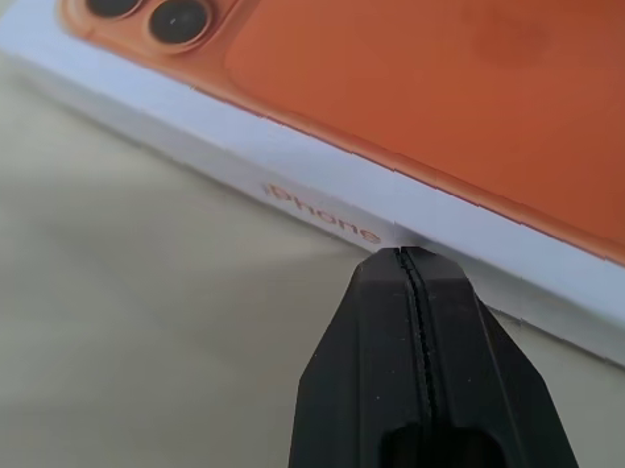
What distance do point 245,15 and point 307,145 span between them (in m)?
0.032

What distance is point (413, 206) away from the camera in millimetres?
85

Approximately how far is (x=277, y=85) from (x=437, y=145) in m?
0.031

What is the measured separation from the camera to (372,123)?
90mm

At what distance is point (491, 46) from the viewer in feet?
0.300

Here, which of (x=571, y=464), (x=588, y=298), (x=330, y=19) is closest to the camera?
(x=571, y=464)

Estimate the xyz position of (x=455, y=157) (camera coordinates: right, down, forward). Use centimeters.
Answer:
(2.4, -1.3, 8.6)

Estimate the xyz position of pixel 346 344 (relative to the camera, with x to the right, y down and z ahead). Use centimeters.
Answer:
(0.4, 1.4, 6.7)

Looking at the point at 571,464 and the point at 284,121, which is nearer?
the point at 571,464

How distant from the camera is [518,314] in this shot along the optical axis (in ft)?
0.321

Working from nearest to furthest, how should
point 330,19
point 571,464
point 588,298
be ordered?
point 571,464
point 588,298
point 330,19

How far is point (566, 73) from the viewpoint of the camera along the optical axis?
0.088 meters

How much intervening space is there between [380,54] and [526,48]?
0.027 metres

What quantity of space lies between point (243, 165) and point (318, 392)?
49mm

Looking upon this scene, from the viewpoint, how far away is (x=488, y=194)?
0.274 ft

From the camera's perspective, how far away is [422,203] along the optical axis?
85 millimetres

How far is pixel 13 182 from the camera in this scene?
5.08 inches

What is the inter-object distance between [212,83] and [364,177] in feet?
0.115

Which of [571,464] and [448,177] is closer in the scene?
[571,464]

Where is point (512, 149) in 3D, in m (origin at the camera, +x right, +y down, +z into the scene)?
(0.034, -0.014, 0.085)

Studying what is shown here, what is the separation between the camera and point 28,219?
0.408 ft

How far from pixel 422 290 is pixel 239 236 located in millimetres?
56
